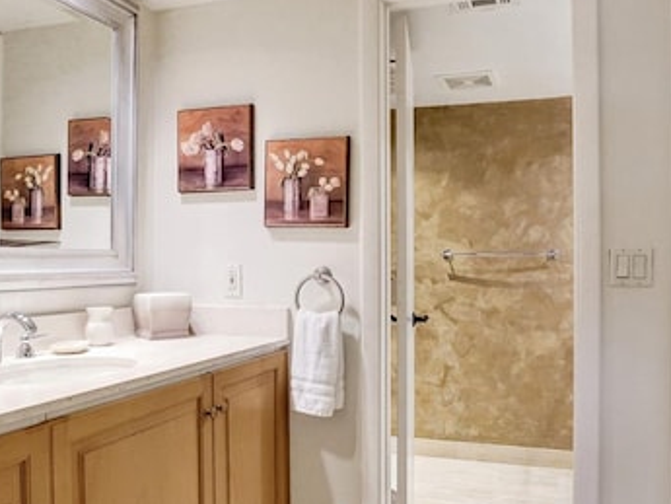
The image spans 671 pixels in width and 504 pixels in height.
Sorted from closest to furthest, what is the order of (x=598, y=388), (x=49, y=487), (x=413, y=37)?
(x=49, y=487) < (x=598, y=388) < (x=413, y=37)

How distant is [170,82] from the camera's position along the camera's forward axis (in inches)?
91.1

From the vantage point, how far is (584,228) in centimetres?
179

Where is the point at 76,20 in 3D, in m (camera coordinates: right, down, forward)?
(-0.84, -0.76, 2.04)

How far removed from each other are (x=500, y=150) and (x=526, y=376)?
1.30 meters

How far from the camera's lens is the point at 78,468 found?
4.09ft

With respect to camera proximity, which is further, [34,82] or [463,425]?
[463,425]

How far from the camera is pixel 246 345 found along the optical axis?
1892mm

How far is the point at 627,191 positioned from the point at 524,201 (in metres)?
1.67

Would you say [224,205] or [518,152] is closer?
[224,205]

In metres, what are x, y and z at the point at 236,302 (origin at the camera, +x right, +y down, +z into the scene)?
(-0.35, 0.18, 2.19)

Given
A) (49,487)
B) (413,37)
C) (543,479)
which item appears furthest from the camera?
(543,479)

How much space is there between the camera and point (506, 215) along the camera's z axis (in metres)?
3.45

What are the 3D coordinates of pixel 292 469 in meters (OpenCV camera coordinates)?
(-0.15, 0.76, 2.12)

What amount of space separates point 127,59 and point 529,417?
2733mm

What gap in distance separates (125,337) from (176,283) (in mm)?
268

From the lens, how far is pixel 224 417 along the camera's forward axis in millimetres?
1743

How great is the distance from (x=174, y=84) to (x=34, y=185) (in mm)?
658

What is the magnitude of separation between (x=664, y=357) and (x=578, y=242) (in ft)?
1.36

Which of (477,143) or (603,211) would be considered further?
(477,143)

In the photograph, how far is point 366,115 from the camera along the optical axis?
79.5 inches

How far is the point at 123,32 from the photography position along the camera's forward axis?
2.21 metres

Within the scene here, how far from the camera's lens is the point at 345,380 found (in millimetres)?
2055
